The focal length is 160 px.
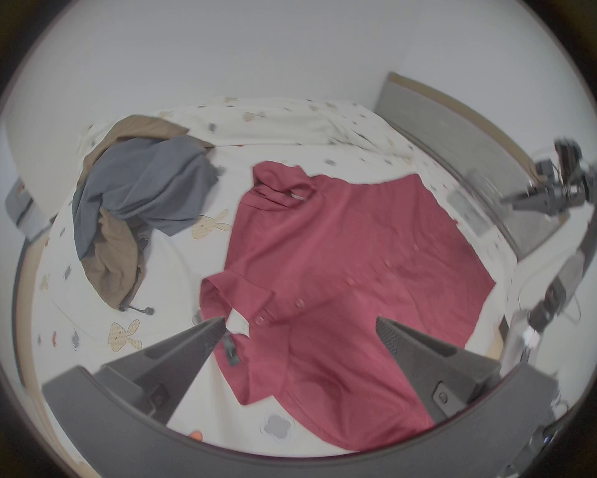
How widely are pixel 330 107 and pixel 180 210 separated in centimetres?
102.4

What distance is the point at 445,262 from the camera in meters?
0.31

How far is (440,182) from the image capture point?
58.2 centimetres

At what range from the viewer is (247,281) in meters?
0.23

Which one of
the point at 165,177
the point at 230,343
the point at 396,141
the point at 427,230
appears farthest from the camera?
the point at 396,141

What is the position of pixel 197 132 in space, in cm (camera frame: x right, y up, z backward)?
(-38.2, 40.7, -48.0)

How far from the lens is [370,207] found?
1.198 feet

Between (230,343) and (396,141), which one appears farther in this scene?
(396,141)

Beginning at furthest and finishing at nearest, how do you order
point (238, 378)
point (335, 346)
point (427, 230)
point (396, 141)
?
point (396, 141) > point (427, 230) > point (335, 346) > point (238, 378)

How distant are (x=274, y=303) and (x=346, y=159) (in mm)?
513

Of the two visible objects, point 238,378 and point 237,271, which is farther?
point 237,271

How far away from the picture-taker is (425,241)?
33.2cm

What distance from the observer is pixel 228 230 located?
0.29 m

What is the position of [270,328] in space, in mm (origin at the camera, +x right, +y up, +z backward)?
(-39, -119, -200)

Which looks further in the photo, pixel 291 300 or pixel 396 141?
pixel 396 141

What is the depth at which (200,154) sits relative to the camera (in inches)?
10.92

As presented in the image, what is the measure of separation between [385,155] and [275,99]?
0.65m

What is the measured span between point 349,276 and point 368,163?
45.5 cm

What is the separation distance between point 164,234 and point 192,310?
0.17 m

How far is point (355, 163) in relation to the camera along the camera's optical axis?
0.51m

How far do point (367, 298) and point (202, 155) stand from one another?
16.50 inches

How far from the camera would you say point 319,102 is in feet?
2.58

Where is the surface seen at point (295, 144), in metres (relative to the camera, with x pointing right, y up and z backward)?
(-0.010, 0.340, -0.529)
